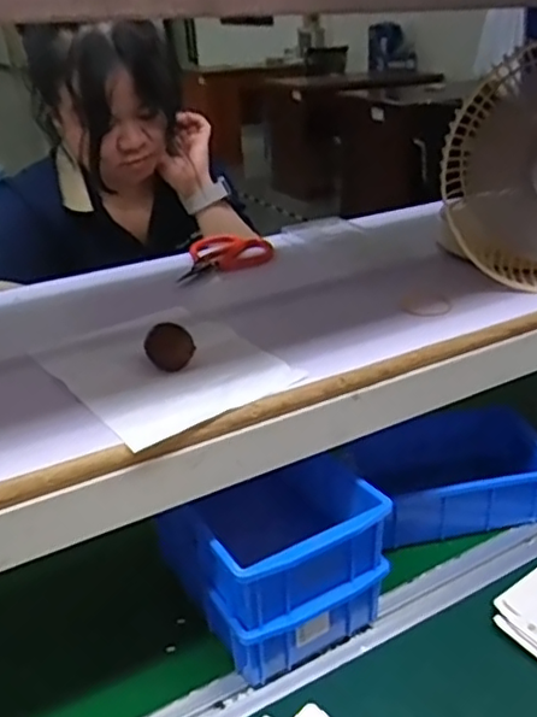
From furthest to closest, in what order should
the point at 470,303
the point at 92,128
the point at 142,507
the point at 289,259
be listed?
the point at 92,128, the point at 289,259, the point at 470,303, the point at 142,507

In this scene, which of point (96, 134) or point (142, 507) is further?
point (96, 134)

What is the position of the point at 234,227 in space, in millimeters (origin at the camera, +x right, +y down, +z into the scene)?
(-50, -195, 1079)

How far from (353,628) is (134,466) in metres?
0.253

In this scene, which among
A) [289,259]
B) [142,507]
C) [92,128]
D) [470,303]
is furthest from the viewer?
[92,128]

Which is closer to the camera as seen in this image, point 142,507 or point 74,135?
point 142,507

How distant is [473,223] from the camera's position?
61.9 cm

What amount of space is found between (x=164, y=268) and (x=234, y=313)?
116 millimetres

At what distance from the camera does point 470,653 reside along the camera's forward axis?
0.520 m

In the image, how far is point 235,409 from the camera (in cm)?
44.0

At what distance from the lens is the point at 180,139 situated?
1060 millimetres

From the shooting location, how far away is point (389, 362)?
48.9 centimetres

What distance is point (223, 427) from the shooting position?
1.435 ft

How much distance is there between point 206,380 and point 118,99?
0.588 m

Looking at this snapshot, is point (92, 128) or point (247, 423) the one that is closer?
point (247, 423)

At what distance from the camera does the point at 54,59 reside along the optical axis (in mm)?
900

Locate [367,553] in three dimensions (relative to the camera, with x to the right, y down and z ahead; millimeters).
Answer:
(75, 147, 511)

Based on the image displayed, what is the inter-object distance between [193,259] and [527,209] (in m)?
0.310

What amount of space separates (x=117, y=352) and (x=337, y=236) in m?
0.292

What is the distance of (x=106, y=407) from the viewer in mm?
443

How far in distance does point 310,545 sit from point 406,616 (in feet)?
0.457

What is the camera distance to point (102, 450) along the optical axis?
403 millimetres

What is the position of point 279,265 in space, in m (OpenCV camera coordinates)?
(0.012, -0.088, 0.684)
